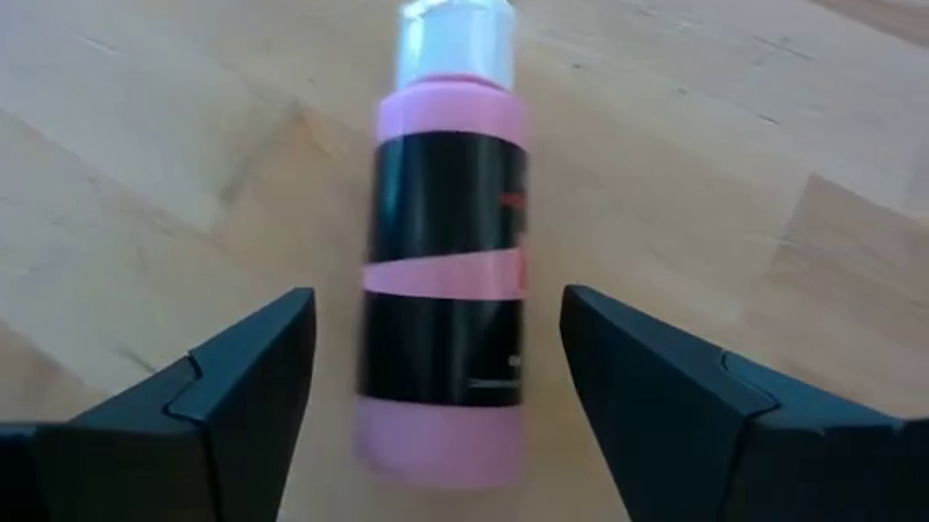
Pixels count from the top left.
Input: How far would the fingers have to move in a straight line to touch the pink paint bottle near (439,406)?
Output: 23 mm.
